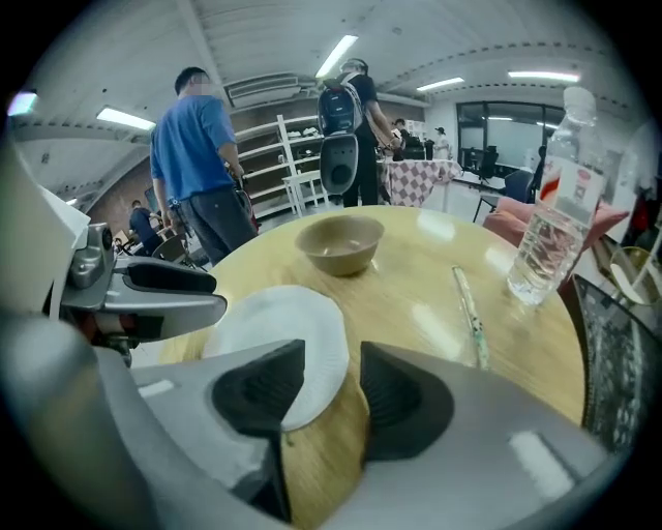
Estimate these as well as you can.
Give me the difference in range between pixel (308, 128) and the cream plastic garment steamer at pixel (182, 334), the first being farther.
I'd need a view that shows the cream plastic garment steamer, and this one doesn't.

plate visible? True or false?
True.

